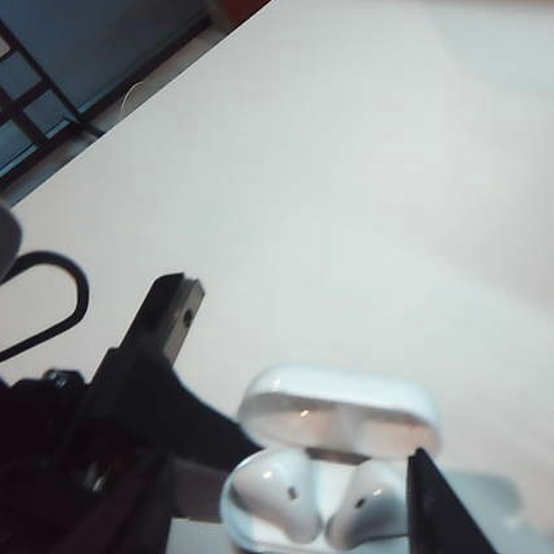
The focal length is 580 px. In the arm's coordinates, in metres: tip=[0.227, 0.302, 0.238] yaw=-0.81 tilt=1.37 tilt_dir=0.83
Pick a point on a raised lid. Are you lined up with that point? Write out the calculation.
Raised lid: pixel (337, 405)
Where the gripper would land, going straight down: (338, 522)
Offset right in the picture: about 0.001 m
Offset up in the picture: about 0.021 m
Picture right, in the arm's axes = (cos(yaw), sin(yaw)) = (cos(-0.81), sin(-0.81)) = (0.689, -0.724)
Picture up, in the arm's axes = (-sin(yaw), cos(yaw)) = (0.724, 0.689)
Move = offset right * picture right + offset up * picture up = 0.001 * (0.689, -0.724) + 0.021 * (0.724, 0.689) = (0.016, 0.014) m
Goal = tip + move = (0.227, 0.302) + (0.016, 0.014) = (0.243, 0.316) m
Distance to move = sqrt(0.016^2 + 0.014^2) = 0.021 m
Lined up (within 0.02 m)? 0.021 >= 0.02, so no
